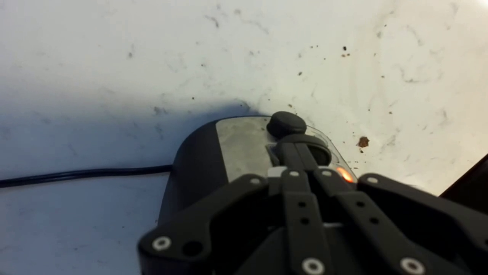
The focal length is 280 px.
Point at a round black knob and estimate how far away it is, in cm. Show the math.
Position in the image: (286, 124)
Endpoints: (266, 128), (303, 119)
Apparent size = sqrt((303 - 266)**2 + (128 - 119)**2) = 38 px
Real size ~ 2.9 cm
Distance from the camera = focal length * real size / apparent size = 280 * 2.9 / 38 = 21.4 cm
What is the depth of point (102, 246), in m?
0.302
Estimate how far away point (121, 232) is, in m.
0.294
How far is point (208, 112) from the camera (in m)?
0.232
